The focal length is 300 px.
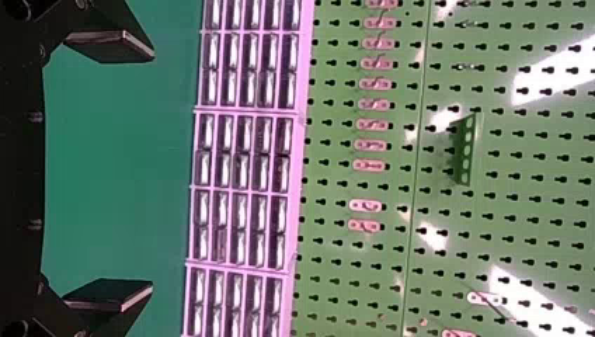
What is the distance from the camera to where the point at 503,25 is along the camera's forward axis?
27.84 inches

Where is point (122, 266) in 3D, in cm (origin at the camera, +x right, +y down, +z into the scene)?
(-27.3, 14.7, 46.6)

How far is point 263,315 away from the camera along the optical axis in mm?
626

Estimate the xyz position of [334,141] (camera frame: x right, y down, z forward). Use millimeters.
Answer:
(89, -75, 757)

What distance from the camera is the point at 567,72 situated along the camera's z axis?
2.261 feet

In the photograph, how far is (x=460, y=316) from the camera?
2.394ft

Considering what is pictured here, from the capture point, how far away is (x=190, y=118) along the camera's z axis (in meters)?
0.628

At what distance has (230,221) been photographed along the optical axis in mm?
634

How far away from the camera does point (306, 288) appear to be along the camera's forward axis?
776mm

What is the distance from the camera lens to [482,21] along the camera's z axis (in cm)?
70.2

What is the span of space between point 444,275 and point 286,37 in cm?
65.8

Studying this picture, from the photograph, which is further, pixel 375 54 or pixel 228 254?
pixel 375 54

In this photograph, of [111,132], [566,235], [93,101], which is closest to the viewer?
[93,101]

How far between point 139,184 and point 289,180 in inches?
10.84

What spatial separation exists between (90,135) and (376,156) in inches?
22.94

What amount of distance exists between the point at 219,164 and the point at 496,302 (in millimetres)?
720

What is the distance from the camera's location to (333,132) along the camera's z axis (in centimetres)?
75.8

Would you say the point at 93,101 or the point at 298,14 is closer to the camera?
the point at 93,101

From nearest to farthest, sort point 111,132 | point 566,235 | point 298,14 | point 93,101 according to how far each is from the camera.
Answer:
point 93,101, point 111,132, point 298,14, point 566,235

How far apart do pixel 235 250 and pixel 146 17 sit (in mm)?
455

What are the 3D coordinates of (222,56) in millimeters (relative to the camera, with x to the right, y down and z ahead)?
(-160, -240, 633)

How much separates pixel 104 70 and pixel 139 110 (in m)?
0.085

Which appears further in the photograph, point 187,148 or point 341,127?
point 341,127
